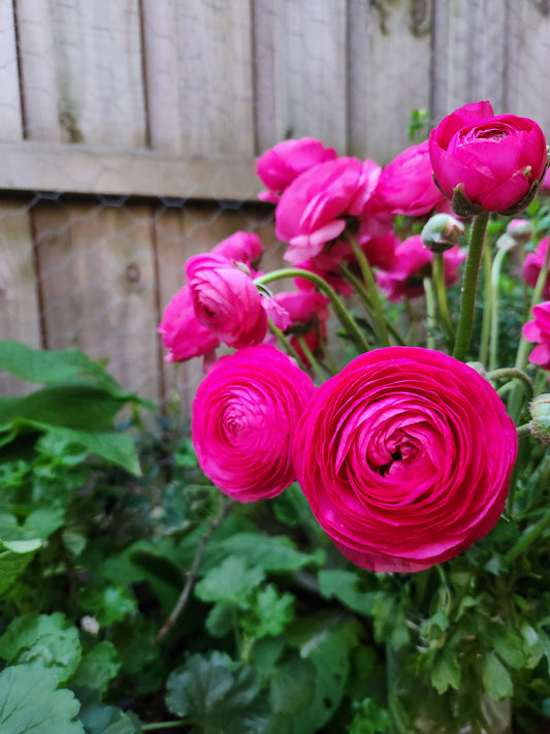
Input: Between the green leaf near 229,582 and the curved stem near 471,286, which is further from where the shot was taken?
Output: The green leaf.
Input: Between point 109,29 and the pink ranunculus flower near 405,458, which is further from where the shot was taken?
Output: Point 109,29.
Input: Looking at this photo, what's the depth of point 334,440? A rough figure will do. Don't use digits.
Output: Twenty-five centimetres.
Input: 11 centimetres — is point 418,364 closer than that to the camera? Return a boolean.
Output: False
